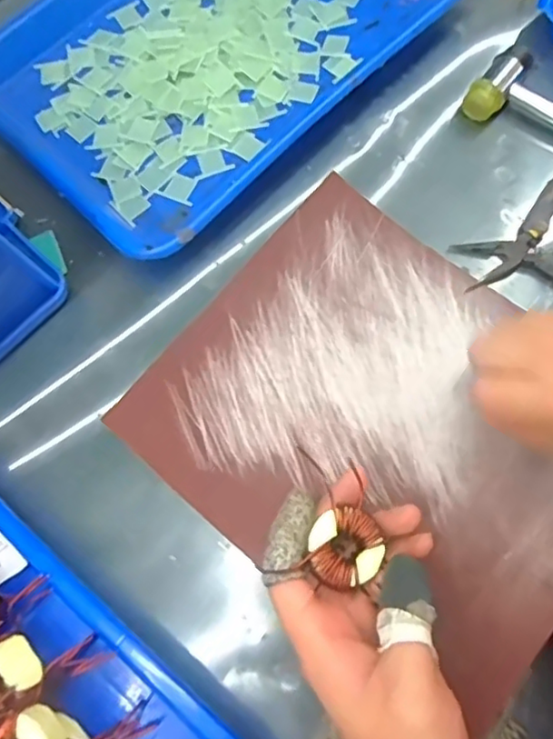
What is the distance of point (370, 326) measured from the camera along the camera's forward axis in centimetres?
39.8

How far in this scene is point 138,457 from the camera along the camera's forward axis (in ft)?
1.274

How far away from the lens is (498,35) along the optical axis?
1.507ft

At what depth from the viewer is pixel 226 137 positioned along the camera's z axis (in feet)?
1.428

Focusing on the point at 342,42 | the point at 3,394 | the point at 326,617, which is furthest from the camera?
the point at 342,42

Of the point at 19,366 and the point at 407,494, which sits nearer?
the point at 407,494

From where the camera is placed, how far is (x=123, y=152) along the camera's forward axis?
1.447ft

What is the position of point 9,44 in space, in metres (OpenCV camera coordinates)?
(-0.208, -0.254, 0.470)

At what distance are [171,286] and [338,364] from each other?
12.4cm

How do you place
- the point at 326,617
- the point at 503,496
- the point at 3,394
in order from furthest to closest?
1. the point at 3,394
2. the point at 503,496
3. the point at 326,617

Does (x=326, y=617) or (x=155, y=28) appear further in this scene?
(x=155, y=28)

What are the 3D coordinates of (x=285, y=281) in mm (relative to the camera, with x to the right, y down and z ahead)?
(6, -60, 409)

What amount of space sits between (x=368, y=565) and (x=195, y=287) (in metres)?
0.204

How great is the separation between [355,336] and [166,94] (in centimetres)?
23.2

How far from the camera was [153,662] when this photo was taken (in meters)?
0.332

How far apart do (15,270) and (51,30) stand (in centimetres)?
22.0

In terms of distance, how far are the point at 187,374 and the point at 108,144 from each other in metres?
0.188

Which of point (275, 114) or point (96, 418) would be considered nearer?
point (96, 418)

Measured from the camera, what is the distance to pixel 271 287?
16.09 inches

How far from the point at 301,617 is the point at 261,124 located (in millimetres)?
329

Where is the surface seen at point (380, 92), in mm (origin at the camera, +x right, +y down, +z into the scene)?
(77, -206, 443)

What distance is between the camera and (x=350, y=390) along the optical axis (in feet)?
1.270

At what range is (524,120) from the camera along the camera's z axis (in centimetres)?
43.9
